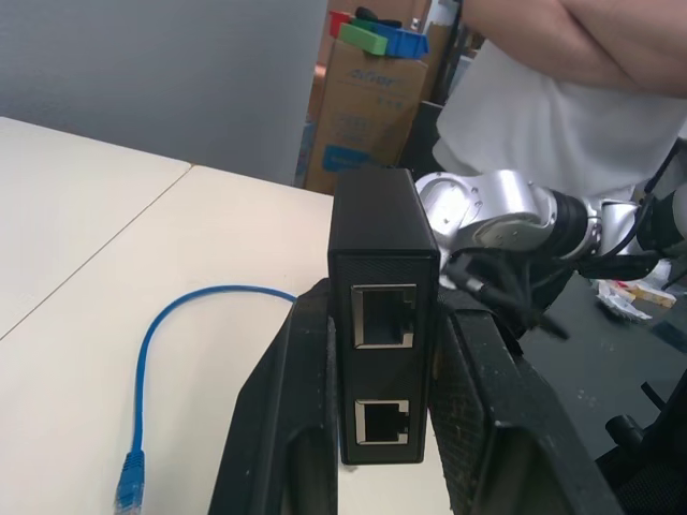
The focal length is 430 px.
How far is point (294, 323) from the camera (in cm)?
7.5
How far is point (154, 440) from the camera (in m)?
0.266
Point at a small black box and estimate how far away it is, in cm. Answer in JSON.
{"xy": [382, 247], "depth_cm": 7.5}
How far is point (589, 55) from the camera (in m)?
0.502
